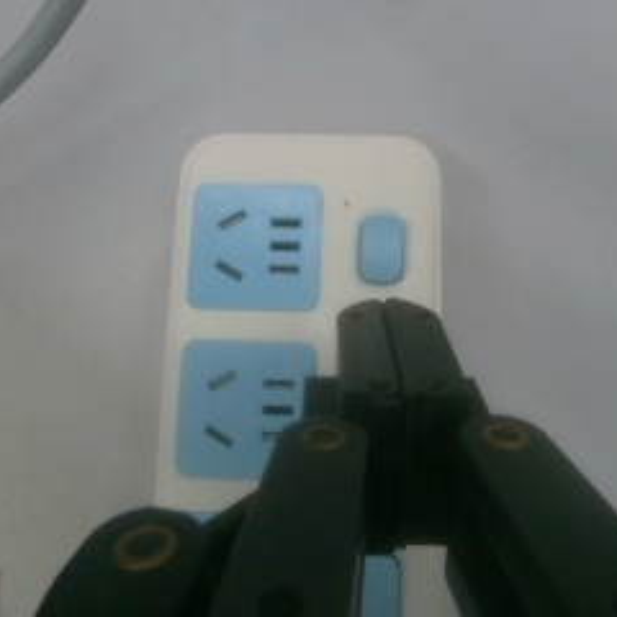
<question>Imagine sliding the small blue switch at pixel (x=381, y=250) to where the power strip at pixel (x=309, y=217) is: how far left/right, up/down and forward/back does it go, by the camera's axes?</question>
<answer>1.9 cm to the left, 0.9 cm up, 0.3 cm forward.</answer>
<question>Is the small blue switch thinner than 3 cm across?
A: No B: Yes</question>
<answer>B</answer>
